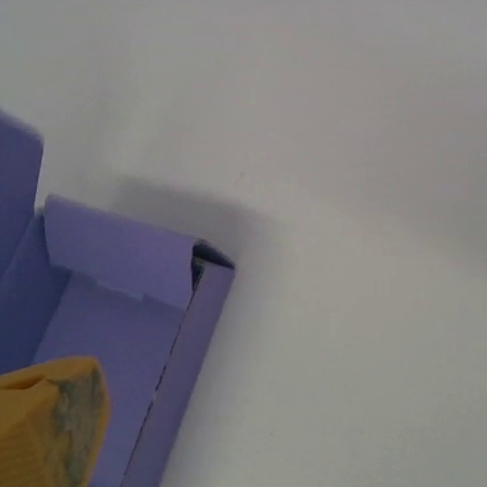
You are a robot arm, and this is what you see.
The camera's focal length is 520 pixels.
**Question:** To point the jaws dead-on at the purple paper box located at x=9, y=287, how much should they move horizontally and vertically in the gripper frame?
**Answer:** left: 0.164 m / down: 0.088 m

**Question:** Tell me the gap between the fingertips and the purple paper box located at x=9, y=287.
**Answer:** 0.238 m

